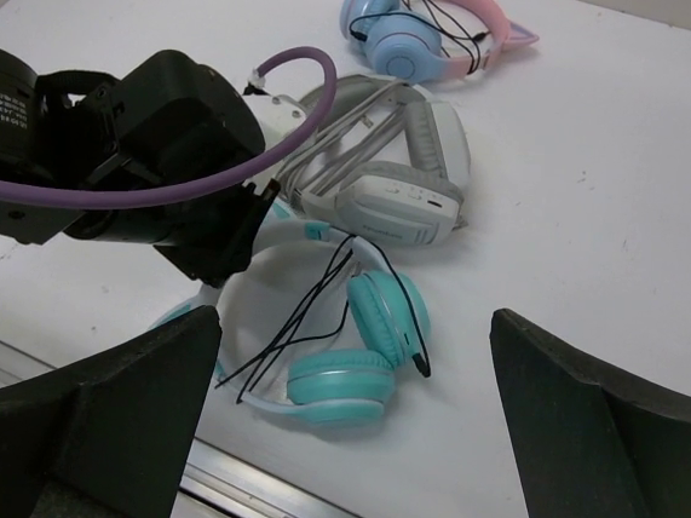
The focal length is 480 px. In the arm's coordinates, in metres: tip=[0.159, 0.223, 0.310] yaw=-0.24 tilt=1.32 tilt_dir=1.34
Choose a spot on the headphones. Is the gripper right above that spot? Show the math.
Headphones: at (379, 316)
Going straight down, the gripper lands at: (380, 420)
Offset right in the picture: about 0.000 m
Offset up in the picture: about 0.078 m
Picture right, in the arm's axes = (cos(yaw), sin(yaw)) = (cos(-0.24), sin(-0.24)) = (0.971, -0.238)
Picture up, in the arm's axes = (-sin(yaw), cos(yaw)) = (0.238, 0.971)
Move = offset right * picture right + offset up * picture up = 0.000 * (0.971, -0.238) + 0.078 * (0.238, 0.971) = (0.019, 0.076) m
Goal = tip + move = (0.159, 0.223) + (0.019, 0.076) = (0.178, 0.299) m
Length of the move = sqrt(0.019^2 + 0.076^2) = 0.078 m
Lined up (within 0.02 m)? 0.078 >= 0.02, so no
